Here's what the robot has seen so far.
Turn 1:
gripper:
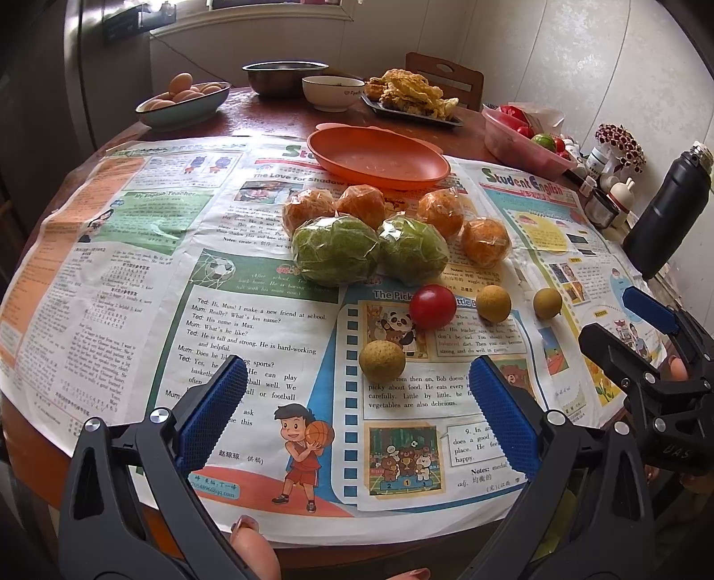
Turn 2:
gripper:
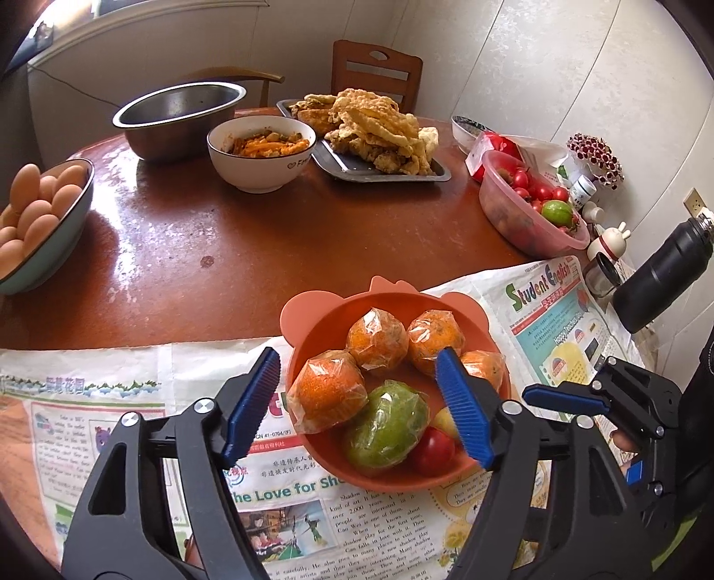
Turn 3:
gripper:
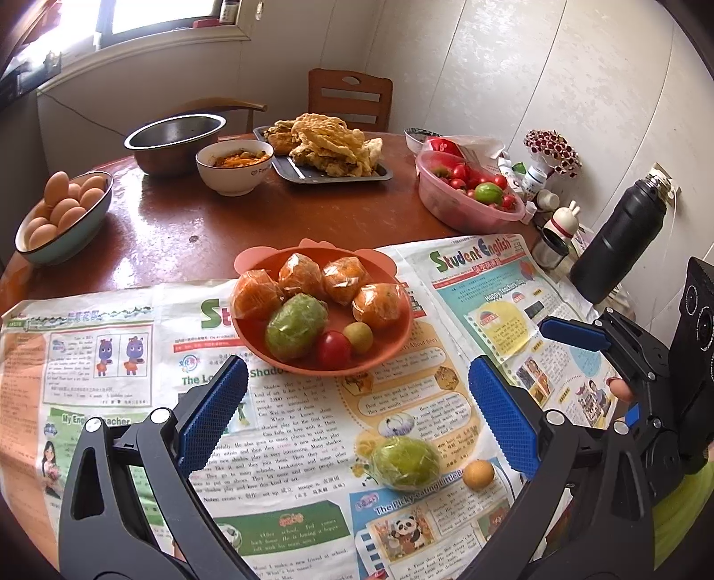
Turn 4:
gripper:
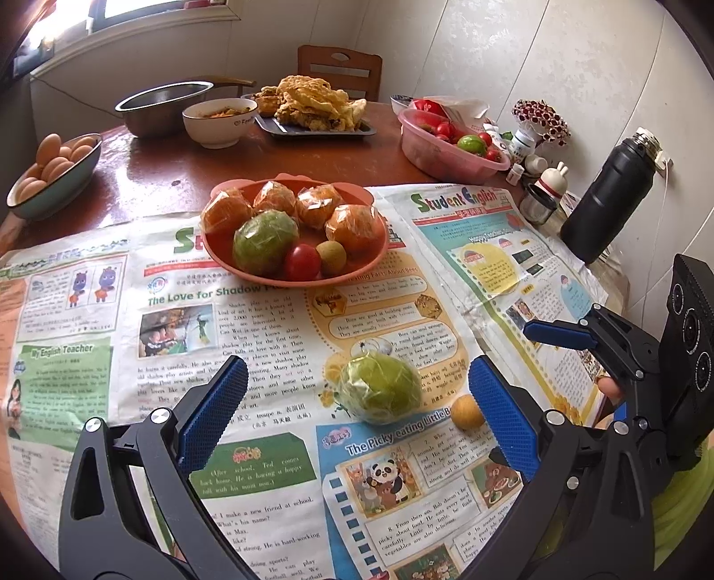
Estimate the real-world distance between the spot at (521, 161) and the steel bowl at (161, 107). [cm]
75.5
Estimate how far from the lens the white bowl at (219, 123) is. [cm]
28.0
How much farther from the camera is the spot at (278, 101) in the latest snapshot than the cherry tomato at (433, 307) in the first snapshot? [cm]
27.3
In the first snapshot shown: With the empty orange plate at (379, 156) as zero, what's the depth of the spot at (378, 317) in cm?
-13.8
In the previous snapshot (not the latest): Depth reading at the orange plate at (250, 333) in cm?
20.0
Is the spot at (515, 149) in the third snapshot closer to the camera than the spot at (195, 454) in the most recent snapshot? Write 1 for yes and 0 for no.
0
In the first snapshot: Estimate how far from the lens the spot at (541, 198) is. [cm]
34.8
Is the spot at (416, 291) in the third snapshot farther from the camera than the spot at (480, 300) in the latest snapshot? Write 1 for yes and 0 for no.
1
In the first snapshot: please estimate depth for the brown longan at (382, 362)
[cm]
13.3
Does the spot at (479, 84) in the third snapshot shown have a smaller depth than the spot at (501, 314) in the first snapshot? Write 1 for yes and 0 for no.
0
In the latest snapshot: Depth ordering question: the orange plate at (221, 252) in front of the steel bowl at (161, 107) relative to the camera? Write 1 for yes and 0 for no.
1
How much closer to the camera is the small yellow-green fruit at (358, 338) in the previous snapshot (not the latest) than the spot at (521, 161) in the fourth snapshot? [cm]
32.4
